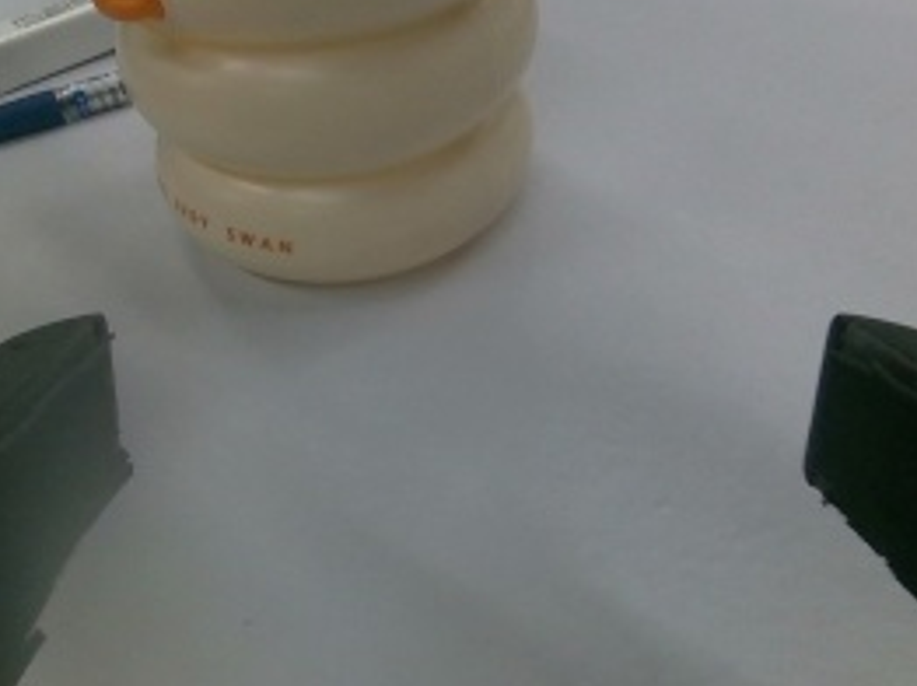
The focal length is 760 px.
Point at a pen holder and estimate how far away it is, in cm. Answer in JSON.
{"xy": [327, 68], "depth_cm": 14.9}
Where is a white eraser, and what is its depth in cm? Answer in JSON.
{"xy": [43, 33], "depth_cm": 28.1}
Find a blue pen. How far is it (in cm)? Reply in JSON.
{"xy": [8, 120], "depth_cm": 25.6}
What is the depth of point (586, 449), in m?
0.15
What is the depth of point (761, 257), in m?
0.19
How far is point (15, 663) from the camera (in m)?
0.07
